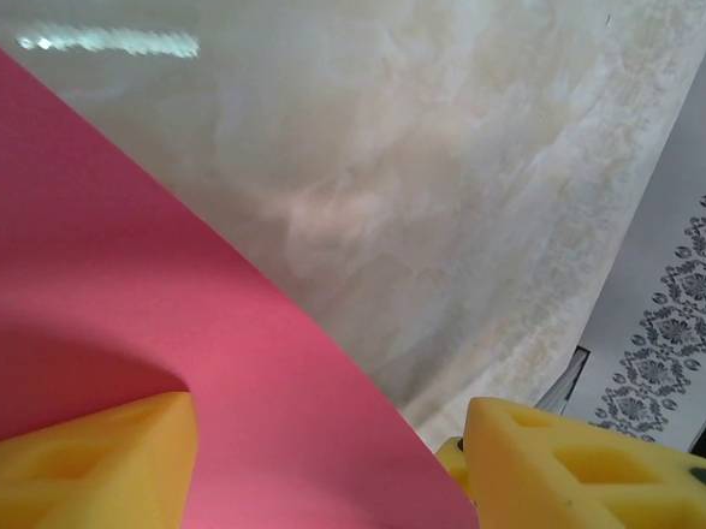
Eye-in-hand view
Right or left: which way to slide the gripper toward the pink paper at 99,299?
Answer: Left.
